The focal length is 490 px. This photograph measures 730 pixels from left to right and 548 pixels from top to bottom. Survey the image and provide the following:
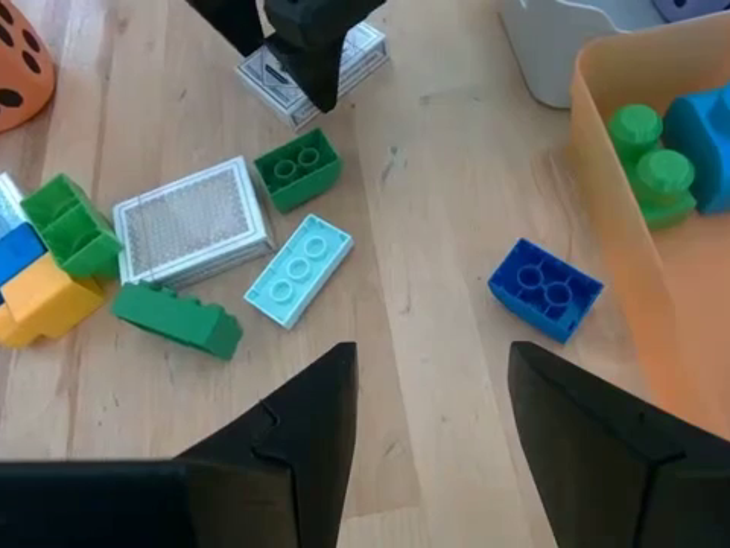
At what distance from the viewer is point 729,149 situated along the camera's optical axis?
0.23 meters

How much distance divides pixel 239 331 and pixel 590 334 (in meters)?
0.19

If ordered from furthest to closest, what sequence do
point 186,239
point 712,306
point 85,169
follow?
point 85,169, point 186,239, point 712,306

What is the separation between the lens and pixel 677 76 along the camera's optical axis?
0.27m

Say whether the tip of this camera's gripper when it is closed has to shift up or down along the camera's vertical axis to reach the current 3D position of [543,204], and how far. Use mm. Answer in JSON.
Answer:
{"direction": "up", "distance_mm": 60}

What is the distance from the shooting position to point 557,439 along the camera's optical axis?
80mm

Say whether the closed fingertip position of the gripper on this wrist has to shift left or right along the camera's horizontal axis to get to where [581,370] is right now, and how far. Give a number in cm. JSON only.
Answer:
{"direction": "right", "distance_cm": 2.4}

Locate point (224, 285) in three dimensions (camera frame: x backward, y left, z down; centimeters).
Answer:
(-30.1, 8.5, 0.7)

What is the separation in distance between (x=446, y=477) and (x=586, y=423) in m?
0.18

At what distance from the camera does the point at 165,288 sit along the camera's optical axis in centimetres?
27.5

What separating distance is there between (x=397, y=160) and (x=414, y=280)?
0.281 feet

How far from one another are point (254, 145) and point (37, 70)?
0.19 metres

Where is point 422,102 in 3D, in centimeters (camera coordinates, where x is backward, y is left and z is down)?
(-33.3, -3.9, -11.6)

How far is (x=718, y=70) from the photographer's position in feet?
0.88

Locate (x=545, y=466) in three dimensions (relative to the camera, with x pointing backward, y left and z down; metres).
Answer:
(-0.085, -0.032, 0.034)

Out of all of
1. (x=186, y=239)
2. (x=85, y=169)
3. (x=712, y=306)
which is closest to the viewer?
(x=712, y=306)

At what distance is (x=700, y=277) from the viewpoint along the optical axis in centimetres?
24.9

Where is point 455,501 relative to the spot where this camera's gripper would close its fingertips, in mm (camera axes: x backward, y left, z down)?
(-120, -28, 88)

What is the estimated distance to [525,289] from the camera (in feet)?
0.80

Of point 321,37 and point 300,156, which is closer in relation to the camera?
point 321,37

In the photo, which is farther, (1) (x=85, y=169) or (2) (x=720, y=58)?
(1) (x=85, y=169)

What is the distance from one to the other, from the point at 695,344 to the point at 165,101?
0.39 metres

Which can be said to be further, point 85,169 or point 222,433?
point 85,169

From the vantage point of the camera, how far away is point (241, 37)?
1.155ft

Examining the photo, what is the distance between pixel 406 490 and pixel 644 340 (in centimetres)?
13.5

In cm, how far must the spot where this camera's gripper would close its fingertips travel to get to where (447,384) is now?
15.1

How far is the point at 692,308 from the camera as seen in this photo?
0.799ft
